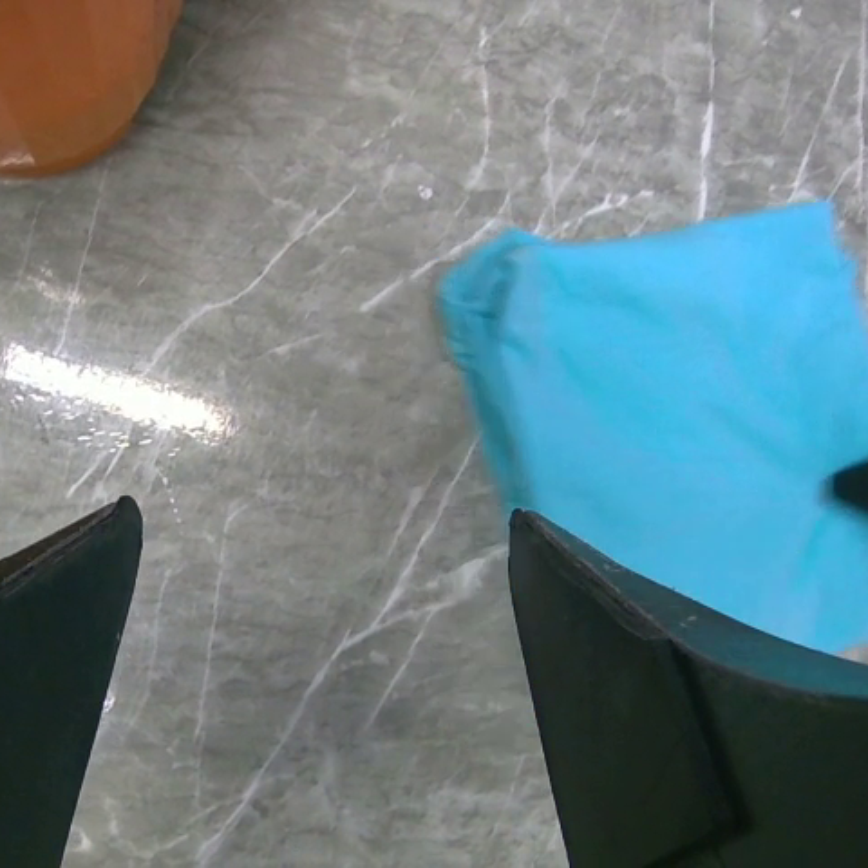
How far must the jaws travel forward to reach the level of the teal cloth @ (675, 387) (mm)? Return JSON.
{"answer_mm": 153}
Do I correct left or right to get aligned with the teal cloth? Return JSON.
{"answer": "right"}
